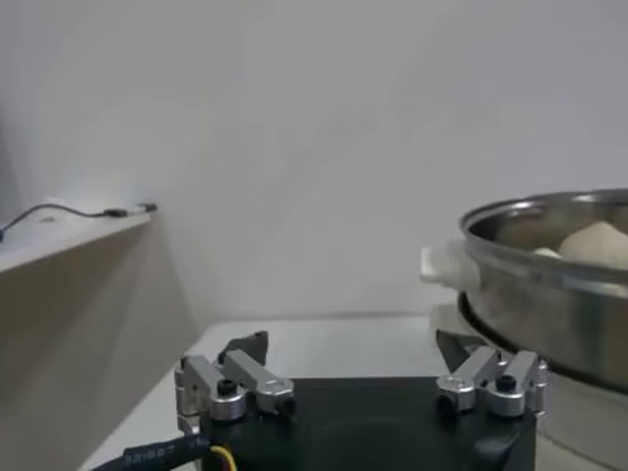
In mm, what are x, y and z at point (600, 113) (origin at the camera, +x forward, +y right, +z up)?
(598, 416, 177)

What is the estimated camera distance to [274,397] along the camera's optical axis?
151mm

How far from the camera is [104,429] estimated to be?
2.891ft

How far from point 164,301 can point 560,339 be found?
697 mm

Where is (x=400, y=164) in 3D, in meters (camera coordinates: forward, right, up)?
(0.673, 0.140, 0.113)

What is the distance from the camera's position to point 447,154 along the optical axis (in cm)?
65.7

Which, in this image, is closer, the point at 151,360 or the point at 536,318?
the point at 536,318

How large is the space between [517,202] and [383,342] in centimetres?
29.9

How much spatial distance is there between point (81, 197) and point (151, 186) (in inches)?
5.59

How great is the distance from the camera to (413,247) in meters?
0.699

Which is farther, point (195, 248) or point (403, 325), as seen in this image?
point (195, 248)

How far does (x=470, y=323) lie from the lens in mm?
333

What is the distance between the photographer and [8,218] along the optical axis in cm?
81.1

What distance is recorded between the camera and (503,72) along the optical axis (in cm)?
60.8

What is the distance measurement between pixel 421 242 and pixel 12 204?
75.5 cm

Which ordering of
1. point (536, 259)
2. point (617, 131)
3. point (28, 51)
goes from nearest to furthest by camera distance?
point (536, 259) < point (617, 131) < point (28, 51)

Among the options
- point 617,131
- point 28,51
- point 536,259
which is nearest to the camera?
point 536,259

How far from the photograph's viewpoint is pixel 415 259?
702mm

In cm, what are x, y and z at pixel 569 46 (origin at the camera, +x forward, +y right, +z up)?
(58.4, 36.1, 26.6)

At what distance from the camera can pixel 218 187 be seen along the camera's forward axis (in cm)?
73.2

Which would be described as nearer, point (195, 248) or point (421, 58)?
point (421, 58)

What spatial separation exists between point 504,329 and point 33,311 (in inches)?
34.86

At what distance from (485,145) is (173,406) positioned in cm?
57.6
